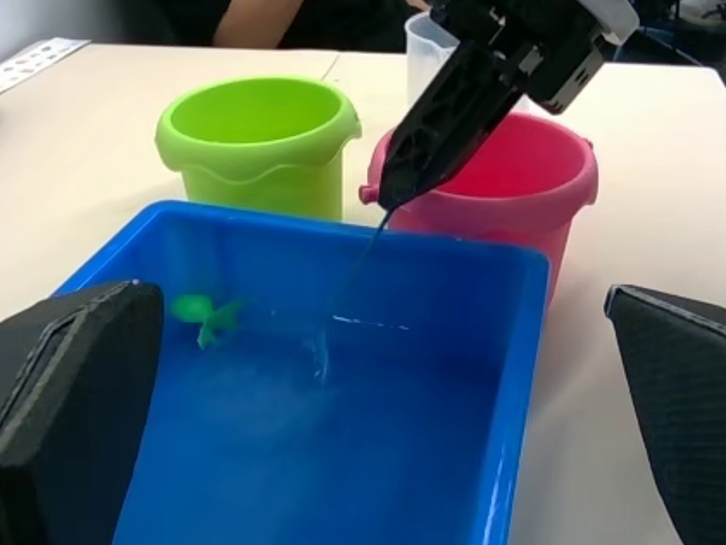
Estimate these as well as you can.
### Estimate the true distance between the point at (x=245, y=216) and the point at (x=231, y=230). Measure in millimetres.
The straight-line distance between the point at (x=245, y=216) and the point at (x=231, y=230) is 10 mm.

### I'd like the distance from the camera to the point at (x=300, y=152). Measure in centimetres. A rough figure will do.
The point at (x=300, y=152) sits 37 cm from the camera.

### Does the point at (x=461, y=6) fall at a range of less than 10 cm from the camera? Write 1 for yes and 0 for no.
0

